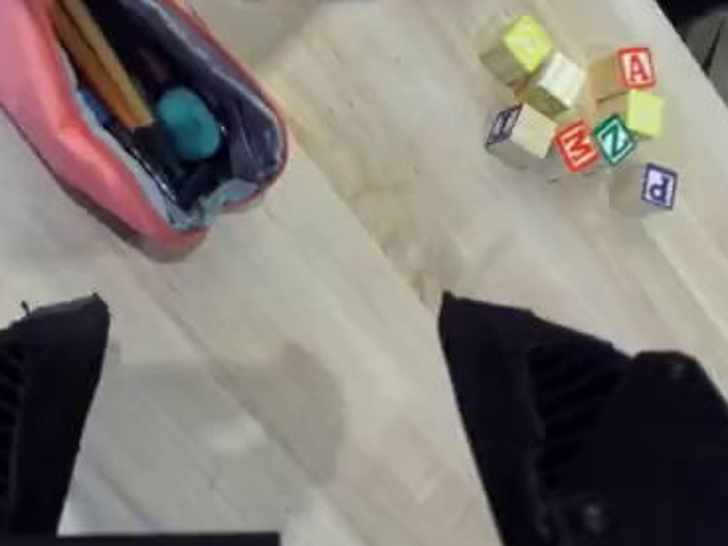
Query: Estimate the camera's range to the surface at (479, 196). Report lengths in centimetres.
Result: 52.1 centimetres
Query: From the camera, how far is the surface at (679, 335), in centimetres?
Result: 58.8 centimetres
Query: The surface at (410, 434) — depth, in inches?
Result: 19.2 inches
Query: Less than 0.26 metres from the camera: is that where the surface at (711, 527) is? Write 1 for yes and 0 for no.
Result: 1
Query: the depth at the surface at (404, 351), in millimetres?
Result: 489 millimetres
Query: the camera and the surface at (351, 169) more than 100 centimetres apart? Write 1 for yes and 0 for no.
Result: 0
